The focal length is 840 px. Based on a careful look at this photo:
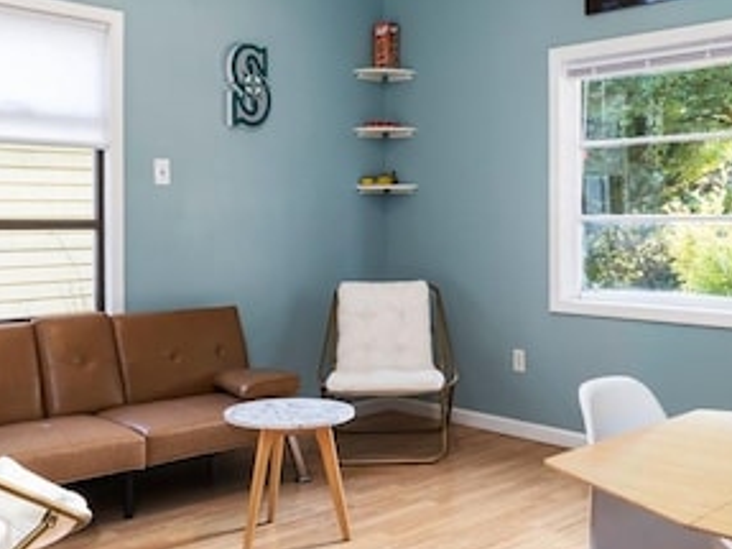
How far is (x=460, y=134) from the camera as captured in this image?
16.2 feet

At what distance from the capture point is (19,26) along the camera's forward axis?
3903mm

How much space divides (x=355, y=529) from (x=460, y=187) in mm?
2250

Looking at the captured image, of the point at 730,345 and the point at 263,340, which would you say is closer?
the point at 730,345

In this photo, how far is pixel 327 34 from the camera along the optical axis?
5.05m

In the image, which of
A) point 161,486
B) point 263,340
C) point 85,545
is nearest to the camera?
point 85,545

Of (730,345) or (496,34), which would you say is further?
(496,34)

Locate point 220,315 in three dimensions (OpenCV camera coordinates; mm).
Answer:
(-743, 201, 4425)

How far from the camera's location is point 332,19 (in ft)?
16.6

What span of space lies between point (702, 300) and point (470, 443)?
1.48 m

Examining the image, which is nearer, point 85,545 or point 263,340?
point 85,545

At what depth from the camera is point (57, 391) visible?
3.80 meters

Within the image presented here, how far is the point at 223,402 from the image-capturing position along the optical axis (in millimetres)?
3995

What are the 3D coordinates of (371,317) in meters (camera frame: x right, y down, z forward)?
(0.04, 0.23, 4.71)

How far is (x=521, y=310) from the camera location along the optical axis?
4.70 meters

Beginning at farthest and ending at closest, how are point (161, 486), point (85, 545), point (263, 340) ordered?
point (263, 340) > point (161, 486) > point (85, 545)

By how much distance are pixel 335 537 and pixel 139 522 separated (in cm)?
84

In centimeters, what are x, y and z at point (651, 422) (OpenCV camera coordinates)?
(70, 36, 203)

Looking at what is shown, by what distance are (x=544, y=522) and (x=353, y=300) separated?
1719mm

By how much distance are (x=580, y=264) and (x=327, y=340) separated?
57.2 inches

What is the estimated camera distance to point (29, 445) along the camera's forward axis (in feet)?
10.6

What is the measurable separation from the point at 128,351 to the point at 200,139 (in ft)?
3.96

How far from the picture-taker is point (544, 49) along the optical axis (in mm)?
4467
